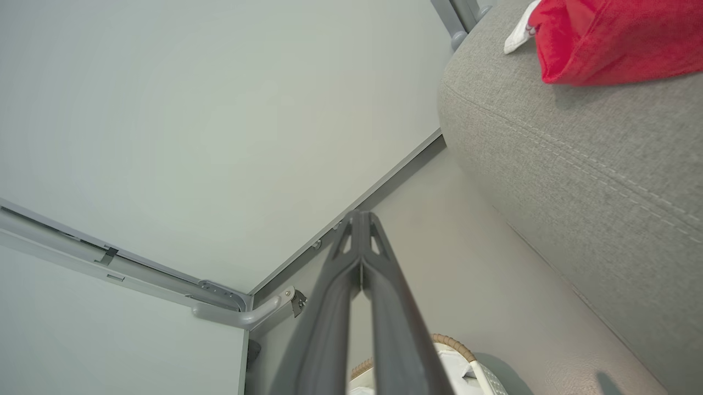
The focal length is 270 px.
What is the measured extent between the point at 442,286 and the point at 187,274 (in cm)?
73.7

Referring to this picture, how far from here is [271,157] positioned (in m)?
0.65

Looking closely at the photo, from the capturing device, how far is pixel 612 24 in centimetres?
13.4

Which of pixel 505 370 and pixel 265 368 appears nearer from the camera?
pixel 505 370

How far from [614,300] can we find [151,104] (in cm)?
73.1

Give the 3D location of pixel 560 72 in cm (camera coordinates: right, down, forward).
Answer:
(14.0, -8.3, 17.5)

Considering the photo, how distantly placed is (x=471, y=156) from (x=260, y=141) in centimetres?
47.2

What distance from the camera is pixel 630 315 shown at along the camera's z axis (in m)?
0.18

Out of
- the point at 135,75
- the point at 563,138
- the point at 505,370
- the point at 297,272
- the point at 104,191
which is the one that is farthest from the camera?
the point at 297,272

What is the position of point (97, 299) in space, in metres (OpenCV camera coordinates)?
(-0.559, 0.228, 0.572)

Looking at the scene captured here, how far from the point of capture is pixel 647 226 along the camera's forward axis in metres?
0.14

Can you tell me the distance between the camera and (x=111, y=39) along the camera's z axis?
45.4cm

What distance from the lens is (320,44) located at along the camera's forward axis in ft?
1.74

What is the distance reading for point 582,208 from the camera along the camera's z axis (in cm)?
18.1

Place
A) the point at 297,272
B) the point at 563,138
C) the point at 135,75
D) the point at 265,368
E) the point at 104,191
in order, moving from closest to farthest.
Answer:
the point at 563,138
the point at 135,75
the point at 104,191
the point at 265,368
the point at 297,272

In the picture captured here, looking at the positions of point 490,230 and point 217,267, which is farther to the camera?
point 217,267

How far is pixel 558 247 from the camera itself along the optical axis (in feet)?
0.75

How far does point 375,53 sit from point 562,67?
451mm

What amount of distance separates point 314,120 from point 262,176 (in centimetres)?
19.3

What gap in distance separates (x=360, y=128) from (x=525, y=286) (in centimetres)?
46.1

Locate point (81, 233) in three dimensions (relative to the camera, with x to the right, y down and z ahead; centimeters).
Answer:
(-68.4, 9.5, 65.8)

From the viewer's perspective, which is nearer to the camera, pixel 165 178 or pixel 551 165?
pixel 551 165

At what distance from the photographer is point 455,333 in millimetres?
485
